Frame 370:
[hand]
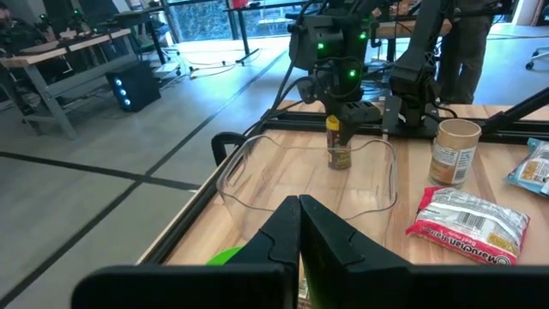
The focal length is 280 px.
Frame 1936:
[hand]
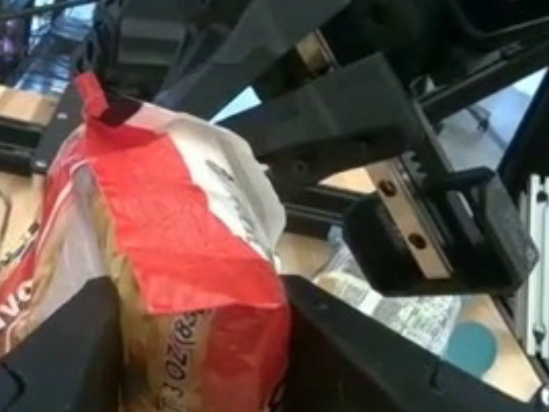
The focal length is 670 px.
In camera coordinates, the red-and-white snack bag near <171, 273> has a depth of 9cm.
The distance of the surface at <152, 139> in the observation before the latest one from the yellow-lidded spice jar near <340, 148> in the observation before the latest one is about 262cm.
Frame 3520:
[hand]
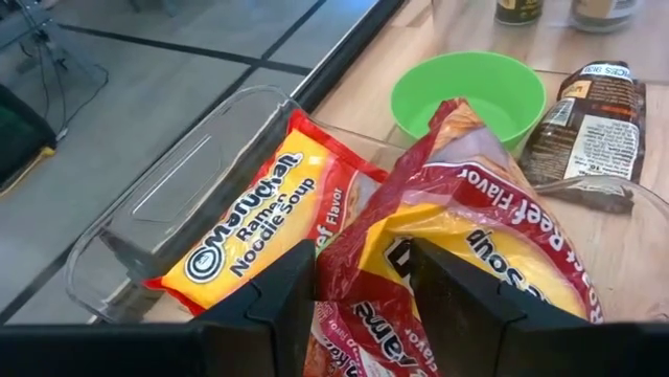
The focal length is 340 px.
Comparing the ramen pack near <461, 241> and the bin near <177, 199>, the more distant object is the bin.
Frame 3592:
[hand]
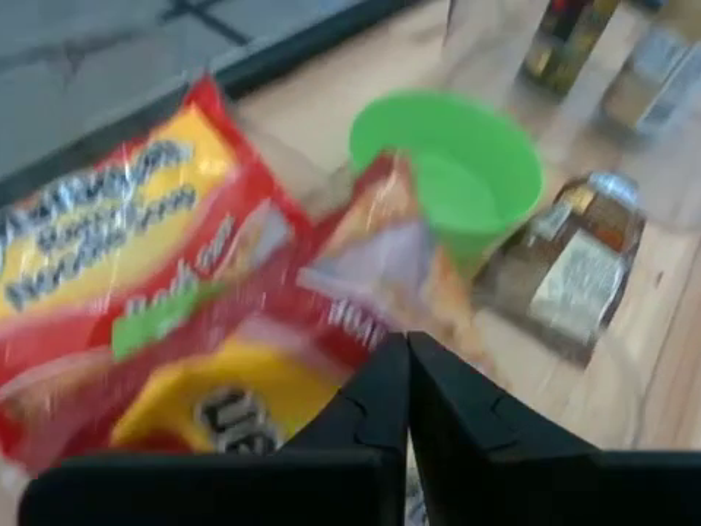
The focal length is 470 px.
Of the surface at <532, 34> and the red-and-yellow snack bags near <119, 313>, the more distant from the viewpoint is the surface at <532, 34>.
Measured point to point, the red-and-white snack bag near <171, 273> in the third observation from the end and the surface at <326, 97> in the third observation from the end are 12cm apart.
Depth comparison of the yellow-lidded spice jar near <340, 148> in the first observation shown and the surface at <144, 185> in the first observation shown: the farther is the surface at <144, 185> in the first observation shown.
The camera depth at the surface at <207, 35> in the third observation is 264cm.
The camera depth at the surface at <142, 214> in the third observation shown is 22cm.
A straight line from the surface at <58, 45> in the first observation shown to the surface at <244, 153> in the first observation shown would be 326cm long.
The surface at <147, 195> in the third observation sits 22cm from the camera.
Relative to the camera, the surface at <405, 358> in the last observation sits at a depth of 9cm.
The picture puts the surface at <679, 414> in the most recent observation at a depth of 25cm.
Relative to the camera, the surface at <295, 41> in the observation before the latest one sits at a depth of 228cm.
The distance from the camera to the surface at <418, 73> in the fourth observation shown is 41cm.
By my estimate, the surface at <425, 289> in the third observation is 9cm from the camera.
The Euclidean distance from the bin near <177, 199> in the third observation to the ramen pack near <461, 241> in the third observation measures 20cm.
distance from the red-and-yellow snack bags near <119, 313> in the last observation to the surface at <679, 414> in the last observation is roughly 28cm
